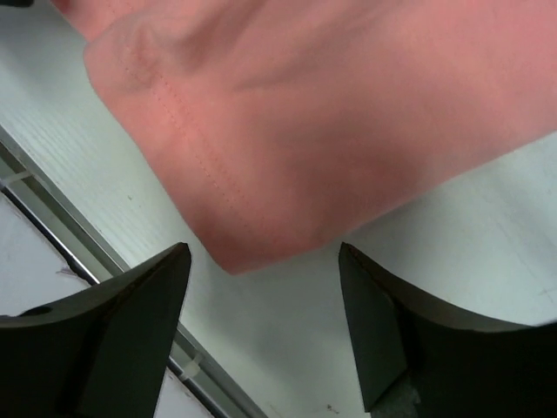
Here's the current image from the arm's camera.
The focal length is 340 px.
(1) how far is the pink cloth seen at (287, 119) in front of gripper along the direction its pointing
A: 3 centimetres
B: 1 centimetre
Solution: A
(2) Is the gripper's aim off the pink cloth by no more than 2 centimetres?
A: No
B: Yes
Solution: A
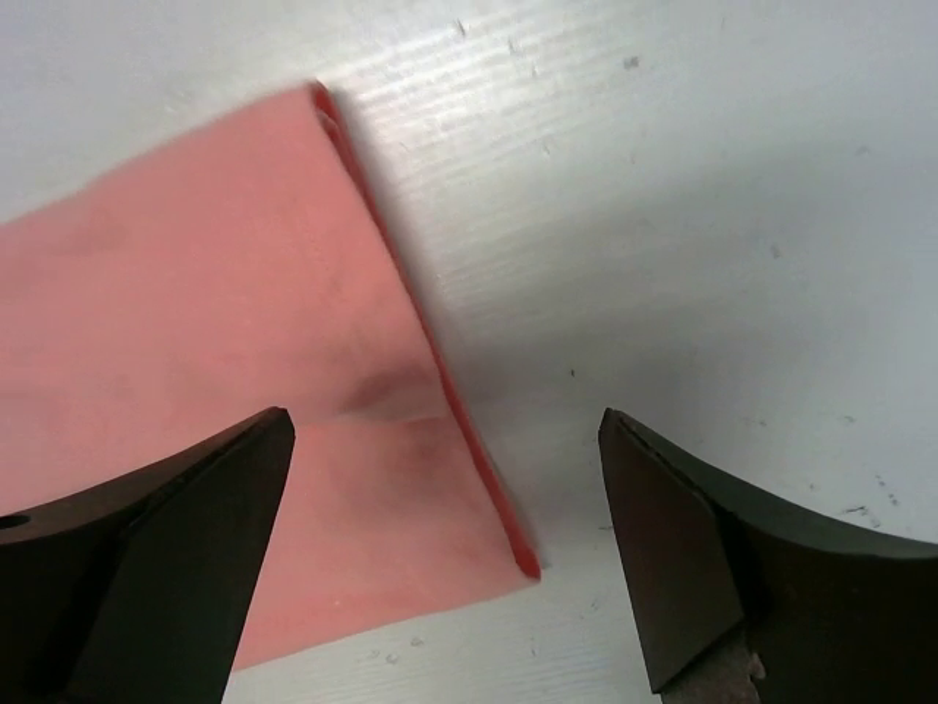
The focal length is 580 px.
(3) how far is the pink cloth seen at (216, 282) in front of gripper along the direction its pointing
A: 7 centimetres
B: 3 centimetres
Solution: A
